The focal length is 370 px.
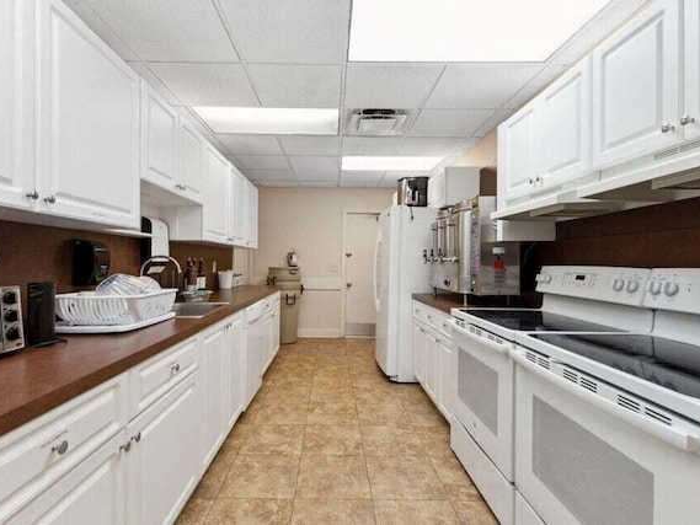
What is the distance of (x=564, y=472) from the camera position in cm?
124

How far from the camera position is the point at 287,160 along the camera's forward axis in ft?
14.0

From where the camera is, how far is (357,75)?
7.86 feet

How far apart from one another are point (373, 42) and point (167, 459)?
7.51 ft

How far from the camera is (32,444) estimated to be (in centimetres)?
77

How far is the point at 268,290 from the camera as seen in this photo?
3.89 metres

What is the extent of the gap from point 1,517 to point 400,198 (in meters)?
3.66

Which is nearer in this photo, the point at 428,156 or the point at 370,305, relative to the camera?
the point at 428,156

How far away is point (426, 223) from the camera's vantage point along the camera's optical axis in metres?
3.57

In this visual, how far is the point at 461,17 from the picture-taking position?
1.96 meters

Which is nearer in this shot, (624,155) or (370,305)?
(624,155)

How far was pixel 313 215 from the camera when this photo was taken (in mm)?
5713

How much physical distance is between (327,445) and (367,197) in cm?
409

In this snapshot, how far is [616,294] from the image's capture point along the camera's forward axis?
1622 millimetres

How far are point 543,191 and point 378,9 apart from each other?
1.25 metres

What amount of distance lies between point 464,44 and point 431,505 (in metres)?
2.49

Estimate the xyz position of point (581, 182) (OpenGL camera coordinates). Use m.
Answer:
(1.04, 0.36, -1.69)

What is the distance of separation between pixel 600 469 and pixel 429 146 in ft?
10.7

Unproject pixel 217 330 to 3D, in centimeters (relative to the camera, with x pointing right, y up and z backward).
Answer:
(-76, -39, -208)

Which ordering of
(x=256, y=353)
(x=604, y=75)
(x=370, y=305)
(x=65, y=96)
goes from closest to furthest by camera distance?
(x=65, y=96) < (x=604, y=75) < (x=256, y=353) < (x=370, y=305)

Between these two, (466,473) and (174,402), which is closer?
(174,402)

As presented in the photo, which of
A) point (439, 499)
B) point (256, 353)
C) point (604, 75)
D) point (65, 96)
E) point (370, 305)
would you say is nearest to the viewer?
point (65, 96)

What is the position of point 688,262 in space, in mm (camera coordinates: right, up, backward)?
(1380, 0, -1555)
